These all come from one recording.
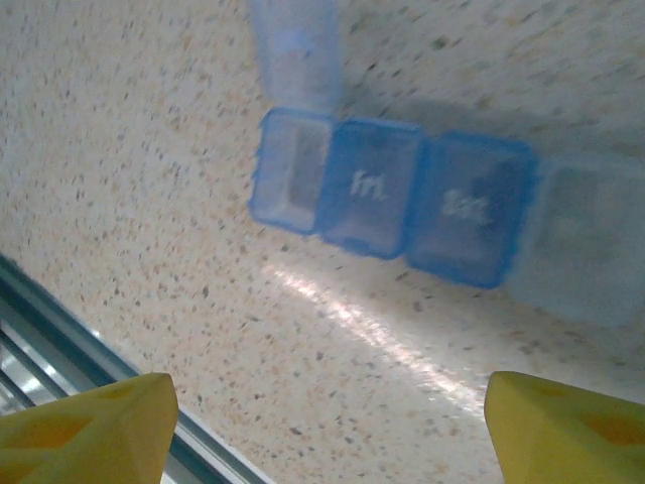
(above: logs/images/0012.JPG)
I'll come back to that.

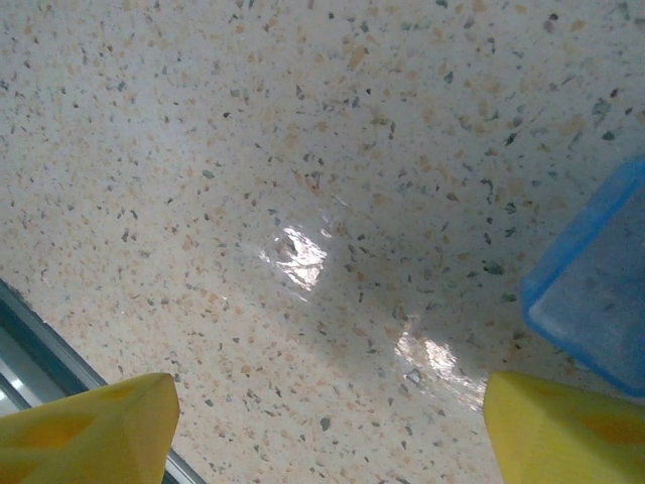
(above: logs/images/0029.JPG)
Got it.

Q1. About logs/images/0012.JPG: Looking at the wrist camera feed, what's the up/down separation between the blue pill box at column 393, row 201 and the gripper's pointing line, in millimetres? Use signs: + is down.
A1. -32

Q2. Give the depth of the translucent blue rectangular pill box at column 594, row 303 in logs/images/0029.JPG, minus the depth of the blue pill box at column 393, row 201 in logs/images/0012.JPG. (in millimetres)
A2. -30

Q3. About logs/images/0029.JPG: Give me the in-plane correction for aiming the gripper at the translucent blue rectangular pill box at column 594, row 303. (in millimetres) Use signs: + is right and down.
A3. [+60, -22]

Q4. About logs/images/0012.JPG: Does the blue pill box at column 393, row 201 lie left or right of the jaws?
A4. right

